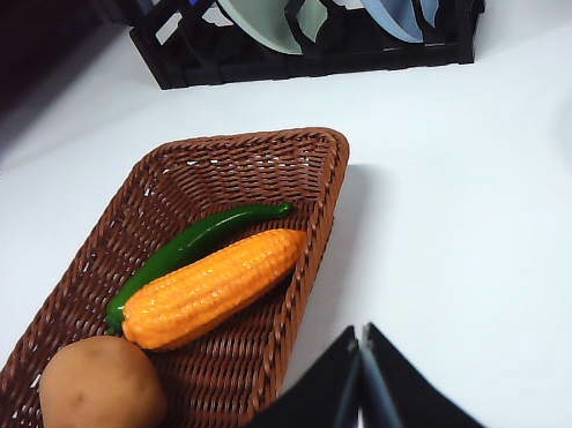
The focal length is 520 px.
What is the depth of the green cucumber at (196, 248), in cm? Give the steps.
Real size: about 14.1 cm
Endpoints: (106, 311), (261, 204)
Apparent size = sqrt((261 - 106)^2 + (311 - 204)^2) = 188 px
Distance from the camera = focal length * real size / apparent size = 520 * 14.1 / 188 = 39.0 cm
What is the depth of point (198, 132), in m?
0.60
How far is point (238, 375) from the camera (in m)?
0.35
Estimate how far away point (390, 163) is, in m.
0.48
